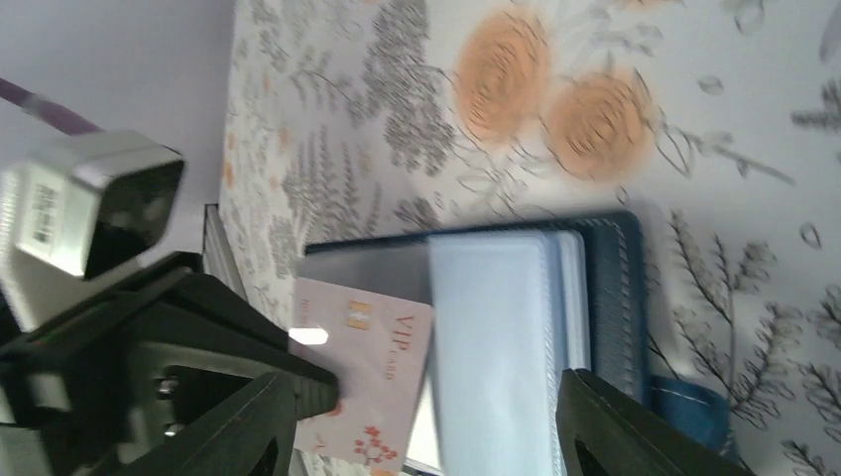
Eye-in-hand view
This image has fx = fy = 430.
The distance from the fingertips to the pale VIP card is 6.8 cm.
